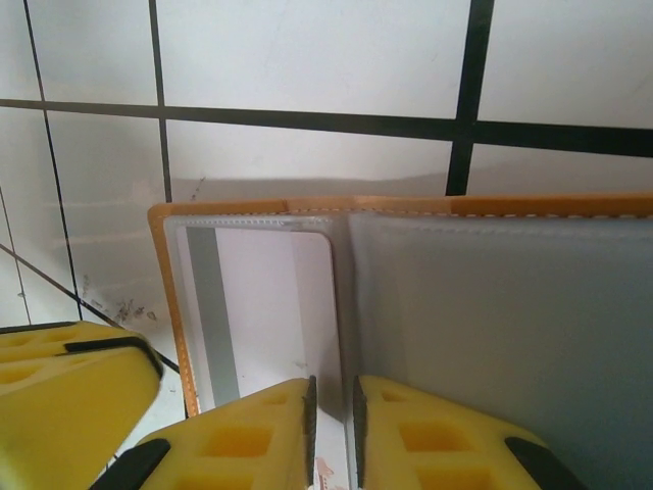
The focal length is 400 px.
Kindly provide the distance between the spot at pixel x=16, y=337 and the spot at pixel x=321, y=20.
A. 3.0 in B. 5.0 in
B
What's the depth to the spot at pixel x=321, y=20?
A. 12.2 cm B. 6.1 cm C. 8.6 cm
C
